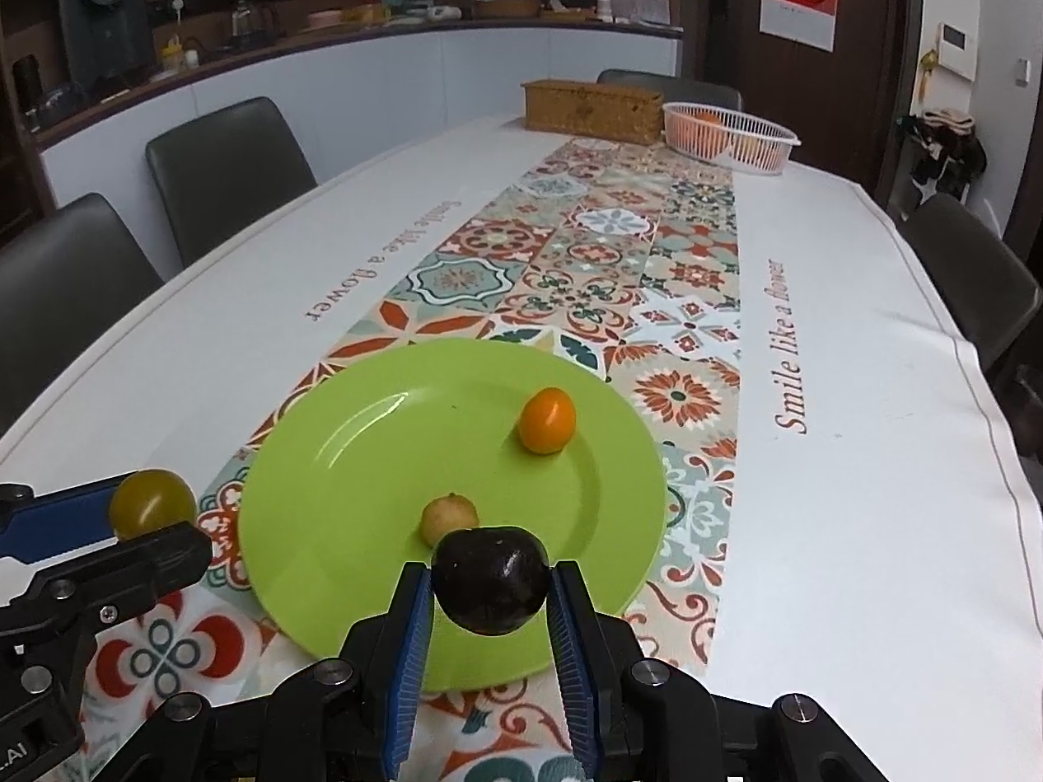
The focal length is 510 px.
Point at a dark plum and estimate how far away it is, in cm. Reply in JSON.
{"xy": [492, 590], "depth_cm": 11.2}
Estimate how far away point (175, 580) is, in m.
0.110
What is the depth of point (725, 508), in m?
0.254
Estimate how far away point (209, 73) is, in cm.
79.2
